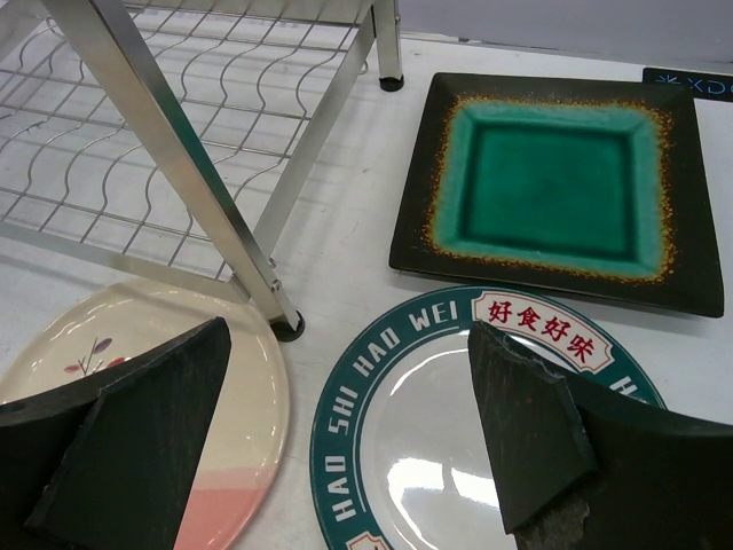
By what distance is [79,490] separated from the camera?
0.073 meters

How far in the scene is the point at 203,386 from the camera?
0.127 m

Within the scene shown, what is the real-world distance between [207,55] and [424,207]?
0.309 meters

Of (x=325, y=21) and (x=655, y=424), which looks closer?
(x=655, y=424)

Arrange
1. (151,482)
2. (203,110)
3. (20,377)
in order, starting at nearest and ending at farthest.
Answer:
(151,482)
(20,377)
(203,110)

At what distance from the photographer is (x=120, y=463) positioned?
85 millimetres

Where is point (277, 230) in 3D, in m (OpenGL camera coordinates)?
(-0.059, 0.033, -0.296)

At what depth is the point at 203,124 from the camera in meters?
0.432

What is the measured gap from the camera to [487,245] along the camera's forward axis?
1.036 ft

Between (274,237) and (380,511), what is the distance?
6.94 inches

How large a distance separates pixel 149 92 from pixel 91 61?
0.70 inches

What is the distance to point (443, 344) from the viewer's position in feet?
0.952

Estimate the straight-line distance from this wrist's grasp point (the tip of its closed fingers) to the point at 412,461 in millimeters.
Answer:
146

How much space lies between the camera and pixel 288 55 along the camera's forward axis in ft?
1.470

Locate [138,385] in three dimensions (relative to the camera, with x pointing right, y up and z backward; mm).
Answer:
(-47, -21, -92)

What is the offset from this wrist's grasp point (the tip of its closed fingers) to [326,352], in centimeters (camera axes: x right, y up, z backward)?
(-2.1, -3.2, -15.8)

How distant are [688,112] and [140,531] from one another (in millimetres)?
433

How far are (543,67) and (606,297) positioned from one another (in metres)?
0.252

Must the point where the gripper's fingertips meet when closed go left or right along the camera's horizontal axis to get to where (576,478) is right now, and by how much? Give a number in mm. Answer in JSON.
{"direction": "right", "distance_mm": 41}

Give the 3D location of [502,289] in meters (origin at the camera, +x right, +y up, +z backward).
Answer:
(0.088, -0.005, -0.292)

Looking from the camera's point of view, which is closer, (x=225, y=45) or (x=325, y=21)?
(x=325, y=21)

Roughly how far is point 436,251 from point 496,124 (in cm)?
13.7

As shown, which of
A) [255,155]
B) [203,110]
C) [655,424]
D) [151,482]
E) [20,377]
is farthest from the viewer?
[203,110]

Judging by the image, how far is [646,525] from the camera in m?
0.061

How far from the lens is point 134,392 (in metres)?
0.090

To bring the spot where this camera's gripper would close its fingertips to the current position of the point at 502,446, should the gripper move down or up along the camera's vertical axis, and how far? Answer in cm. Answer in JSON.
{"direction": "down", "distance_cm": 2.6}
